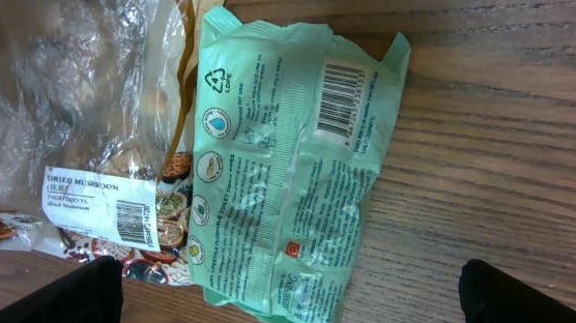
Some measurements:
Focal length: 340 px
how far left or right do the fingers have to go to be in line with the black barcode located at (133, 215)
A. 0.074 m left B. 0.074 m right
A.
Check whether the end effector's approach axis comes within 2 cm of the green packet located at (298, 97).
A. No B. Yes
A.
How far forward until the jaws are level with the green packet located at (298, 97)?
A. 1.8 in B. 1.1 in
A.
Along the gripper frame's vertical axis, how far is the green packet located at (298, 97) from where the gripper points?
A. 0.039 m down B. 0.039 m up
B.
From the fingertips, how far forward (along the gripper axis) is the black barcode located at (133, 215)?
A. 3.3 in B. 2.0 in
B.
